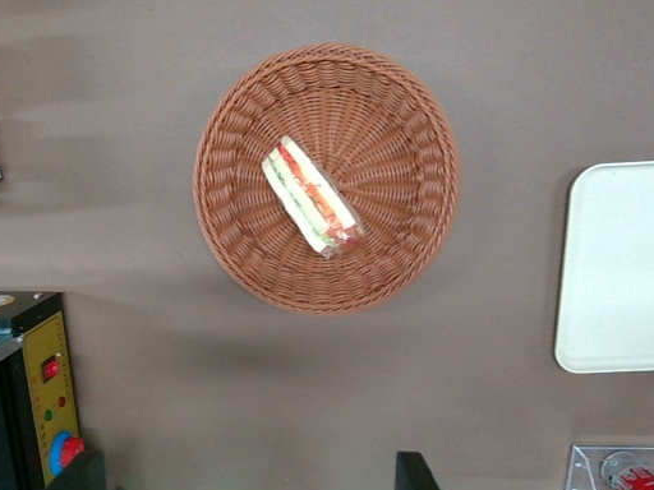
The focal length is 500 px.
Q: For the plastic-wrapped sandwich seen at (330, 225), give the up-or-down offset from the gripper's boresight in the wrist image. [millimeters]
A: up: 72
Q: How far must the end effector move forward until its tips are level with the plastic-wrapped sandwich seen at (330, 225) in millimeters? Digits only.
A: 346
Q: Does reaching the plastic-wrapped sandwich seen at (330, 225) mean moving the hand left or right?
A: right
